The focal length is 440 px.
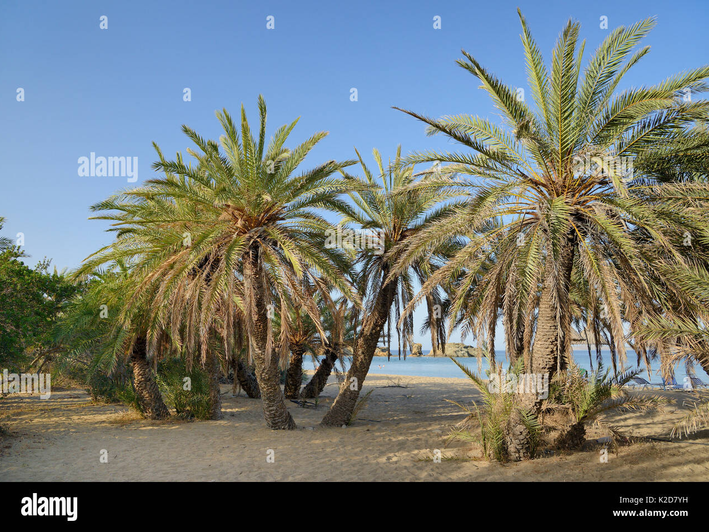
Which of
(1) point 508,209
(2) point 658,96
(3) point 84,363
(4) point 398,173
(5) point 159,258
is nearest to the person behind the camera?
(2) point 658,96

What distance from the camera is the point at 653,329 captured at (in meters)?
7.04

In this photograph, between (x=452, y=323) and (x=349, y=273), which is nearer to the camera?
(x=452, y=323)

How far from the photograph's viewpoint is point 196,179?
36.3ft

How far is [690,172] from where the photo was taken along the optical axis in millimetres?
9196

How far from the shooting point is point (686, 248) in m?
8.64

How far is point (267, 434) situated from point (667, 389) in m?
19.7

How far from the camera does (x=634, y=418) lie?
12.9 metres

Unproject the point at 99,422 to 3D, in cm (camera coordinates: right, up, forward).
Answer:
(-814, -498, 1392)

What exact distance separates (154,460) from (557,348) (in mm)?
8993

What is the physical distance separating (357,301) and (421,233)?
7.02ft

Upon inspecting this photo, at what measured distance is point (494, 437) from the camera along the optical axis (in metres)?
8.95

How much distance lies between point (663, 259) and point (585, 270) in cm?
135

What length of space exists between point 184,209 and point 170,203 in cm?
134

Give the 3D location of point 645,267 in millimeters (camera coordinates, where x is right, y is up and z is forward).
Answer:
(5734, -32, 8579)

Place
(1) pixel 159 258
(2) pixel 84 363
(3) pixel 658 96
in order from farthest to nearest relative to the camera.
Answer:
(2) pixel 84 363
(1) pixel 159 258
(3) pixel 658 96

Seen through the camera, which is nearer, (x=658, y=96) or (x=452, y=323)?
(x=658, y=96)

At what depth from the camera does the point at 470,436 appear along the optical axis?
941cm

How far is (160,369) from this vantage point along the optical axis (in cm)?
1672

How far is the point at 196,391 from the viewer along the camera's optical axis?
14.6m

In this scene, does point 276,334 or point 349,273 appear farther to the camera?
point 276,334

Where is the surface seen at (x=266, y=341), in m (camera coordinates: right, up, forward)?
(-2.45, -2.08, 12.13)

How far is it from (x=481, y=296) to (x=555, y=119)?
438 centimetres
